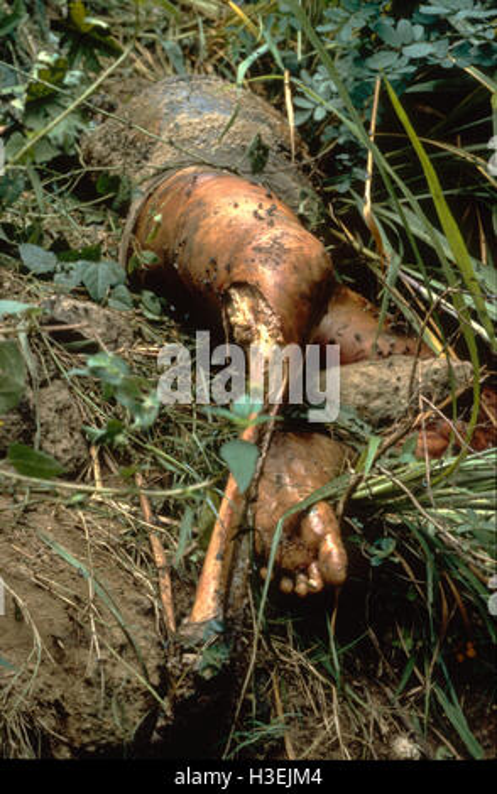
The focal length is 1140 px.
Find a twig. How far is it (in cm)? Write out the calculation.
Location: (159, 563)
Opposite edges: (139, 473), (174, 632)
Span in the image = √((174 - 139)² + (632 - 473)²) = 163 px
True span ≈ 17.0 cm
Distance = focal length · true span / span in the image = 1140 · 17.0 / 163 = 118.9 cm
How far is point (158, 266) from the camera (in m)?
1.468
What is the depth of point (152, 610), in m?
1.157
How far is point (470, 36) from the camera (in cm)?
146.0
